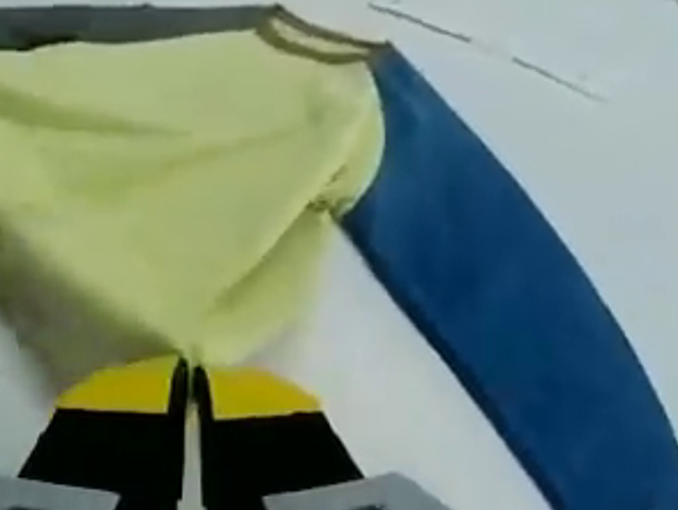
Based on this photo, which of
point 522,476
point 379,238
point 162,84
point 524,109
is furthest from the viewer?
point 524,109

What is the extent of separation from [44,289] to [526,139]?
0.361 meters

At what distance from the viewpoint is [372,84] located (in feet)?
1.264

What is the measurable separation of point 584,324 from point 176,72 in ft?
1.187

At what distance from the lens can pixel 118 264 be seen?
22.9 cm

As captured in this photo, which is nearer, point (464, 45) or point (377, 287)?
point (377, 287)

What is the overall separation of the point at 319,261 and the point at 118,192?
0.412ft

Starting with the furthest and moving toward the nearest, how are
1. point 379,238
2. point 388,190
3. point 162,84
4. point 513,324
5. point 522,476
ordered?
1. point 162,84
2. point 388,190
3. point 379,238
4. point 513,324
5. point 522,476

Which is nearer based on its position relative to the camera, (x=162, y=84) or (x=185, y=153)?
(x=185, y=153)

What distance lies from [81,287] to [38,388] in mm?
58

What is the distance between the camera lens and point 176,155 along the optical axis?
29.7cm

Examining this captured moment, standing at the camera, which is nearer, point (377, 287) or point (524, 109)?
point (377, 287)

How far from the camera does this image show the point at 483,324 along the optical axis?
0.266m

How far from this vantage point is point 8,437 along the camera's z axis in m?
0.183

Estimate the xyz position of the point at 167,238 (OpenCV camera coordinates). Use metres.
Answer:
(-0.093, -0.008, 0.255)

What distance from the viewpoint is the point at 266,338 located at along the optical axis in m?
0.244

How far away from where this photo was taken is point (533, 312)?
274 millimetres

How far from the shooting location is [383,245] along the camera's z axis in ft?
0.945

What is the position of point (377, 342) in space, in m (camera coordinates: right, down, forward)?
(0.021, 0.046, 0.253)

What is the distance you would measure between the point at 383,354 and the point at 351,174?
12.3 cm

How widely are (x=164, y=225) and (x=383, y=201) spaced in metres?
0.135

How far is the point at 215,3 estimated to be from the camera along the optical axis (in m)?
0.469

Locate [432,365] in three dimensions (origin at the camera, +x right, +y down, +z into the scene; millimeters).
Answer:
(50, 58, 249)
